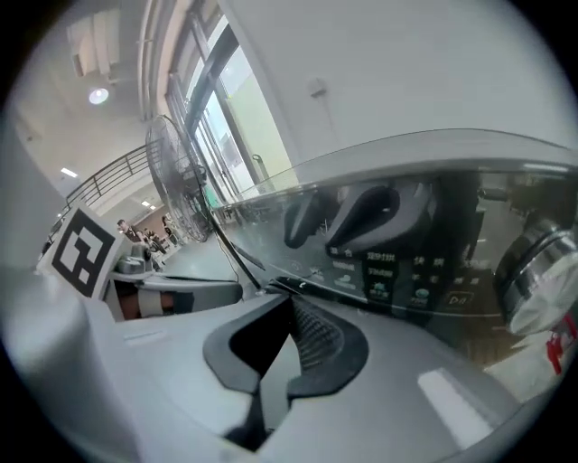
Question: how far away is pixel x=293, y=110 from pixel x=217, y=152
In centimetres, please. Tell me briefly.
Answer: My estimate is 206.0 cm.

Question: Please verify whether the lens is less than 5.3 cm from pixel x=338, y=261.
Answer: No

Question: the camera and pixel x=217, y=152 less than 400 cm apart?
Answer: Yes

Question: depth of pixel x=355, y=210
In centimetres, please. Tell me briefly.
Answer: Roughly 7.9 cm.

